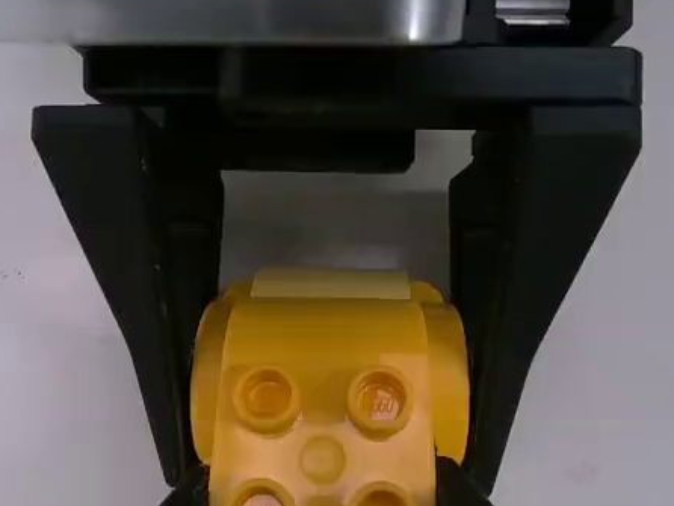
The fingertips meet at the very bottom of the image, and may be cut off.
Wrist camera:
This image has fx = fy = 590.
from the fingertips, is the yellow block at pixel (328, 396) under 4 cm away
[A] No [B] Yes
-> [B]
